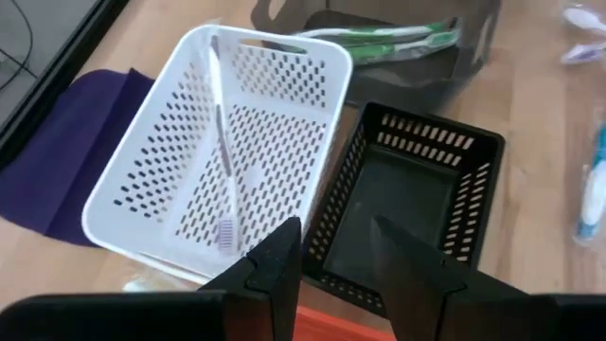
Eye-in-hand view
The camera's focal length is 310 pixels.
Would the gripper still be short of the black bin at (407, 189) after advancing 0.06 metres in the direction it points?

yes

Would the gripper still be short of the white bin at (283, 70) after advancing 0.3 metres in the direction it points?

no

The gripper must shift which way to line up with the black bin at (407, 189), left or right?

right

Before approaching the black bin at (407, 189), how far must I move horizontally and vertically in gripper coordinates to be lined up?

right by 80 millimetres, down by 52 millimetres

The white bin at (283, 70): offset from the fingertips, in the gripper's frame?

left by 31 millimetres, up by 48 millimetres, forward by 196 millimetres

